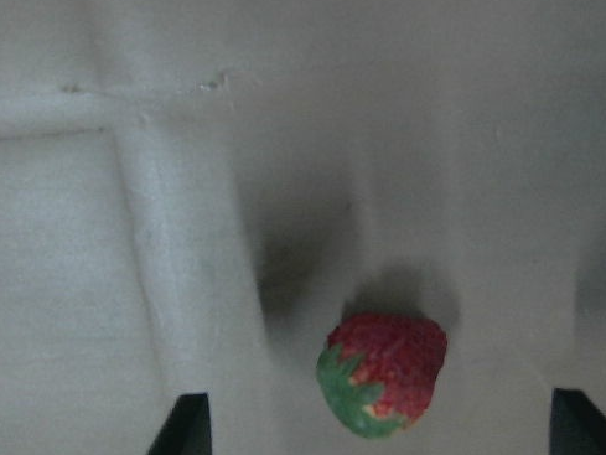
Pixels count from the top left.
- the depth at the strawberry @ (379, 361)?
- About 15 cm.
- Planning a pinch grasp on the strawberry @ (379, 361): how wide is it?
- About 3 cm.
